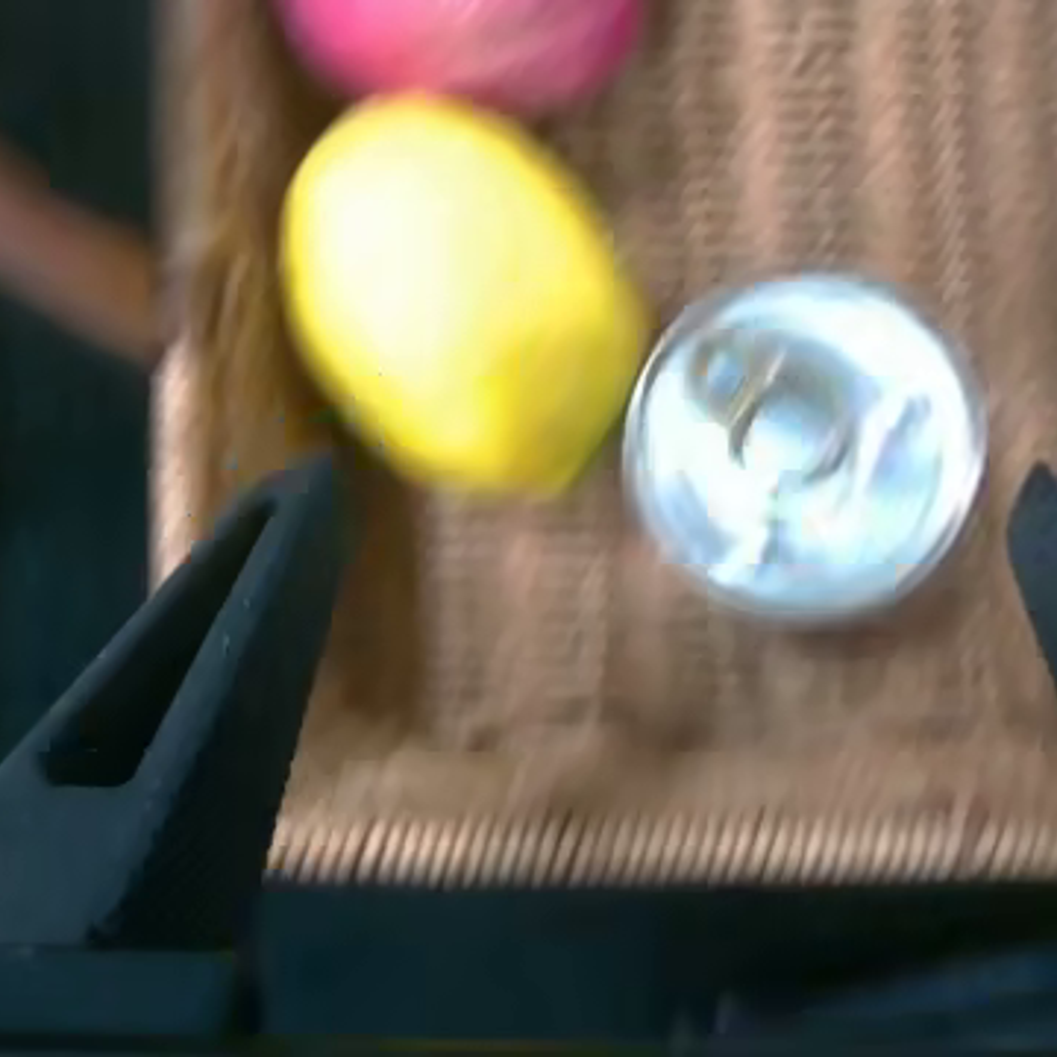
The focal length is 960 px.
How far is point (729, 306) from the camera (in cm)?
18.3
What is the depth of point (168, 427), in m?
0.16
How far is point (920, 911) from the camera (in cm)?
22.0
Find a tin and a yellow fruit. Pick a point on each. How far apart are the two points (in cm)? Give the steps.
Tin: at (805, 415), depth ≈ 18.4 cm
Yellow fruit: at (468, 312), depth ≈ 16.8 cm
Gap across the image ≈ 6.5 cm
Depth gap = 18.4 - 16.8 = 1.6 cm
Total distance = sqrt(gap across the image^2 + depth gap^2) = sqrt(6.5^2 + 1.6^2) = 6.7 cm
